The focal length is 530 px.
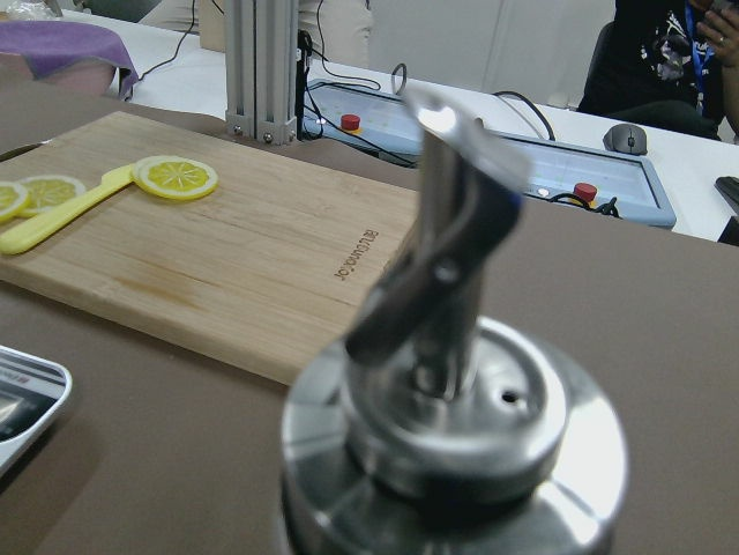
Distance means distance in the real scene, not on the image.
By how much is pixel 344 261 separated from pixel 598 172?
565 millimetres

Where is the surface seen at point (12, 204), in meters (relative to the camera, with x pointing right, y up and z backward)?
(-0.248, 0.050, -0.368)

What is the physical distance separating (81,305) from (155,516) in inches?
5.91

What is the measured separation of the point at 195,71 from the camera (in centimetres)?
105.0

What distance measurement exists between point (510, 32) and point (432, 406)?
231.1cm

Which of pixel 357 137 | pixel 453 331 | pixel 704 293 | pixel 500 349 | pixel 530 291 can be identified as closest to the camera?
pixel 453 331

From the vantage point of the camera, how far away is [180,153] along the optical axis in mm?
480

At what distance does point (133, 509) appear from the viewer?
23.3cm

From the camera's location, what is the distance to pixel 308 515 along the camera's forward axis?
0.155m

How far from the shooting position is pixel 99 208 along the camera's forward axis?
39.1cm

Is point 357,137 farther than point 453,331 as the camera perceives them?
Yes

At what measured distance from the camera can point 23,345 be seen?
0.981ft

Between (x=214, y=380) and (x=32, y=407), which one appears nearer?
(x=32, y=407)

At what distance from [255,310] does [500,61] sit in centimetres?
219.6

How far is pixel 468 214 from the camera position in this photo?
128 mm

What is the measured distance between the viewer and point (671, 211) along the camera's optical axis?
70.0 centimetres

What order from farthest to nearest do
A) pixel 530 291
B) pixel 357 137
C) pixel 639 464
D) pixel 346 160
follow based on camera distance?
pixel 357 137 → pixel 346 160 → pixel 530 291 → pixel 639 464

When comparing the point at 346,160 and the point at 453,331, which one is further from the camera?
the point at 346,160

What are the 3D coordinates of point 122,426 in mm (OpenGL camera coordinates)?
(-123, -75, -266)

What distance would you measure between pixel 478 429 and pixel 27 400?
21.2cm

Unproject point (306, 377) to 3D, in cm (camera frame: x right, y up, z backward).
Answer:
(-2.3, -3.6, -19.0)

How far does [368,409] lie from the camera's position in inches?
6.33

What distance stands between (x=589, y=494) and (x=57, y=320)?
301 millimetres
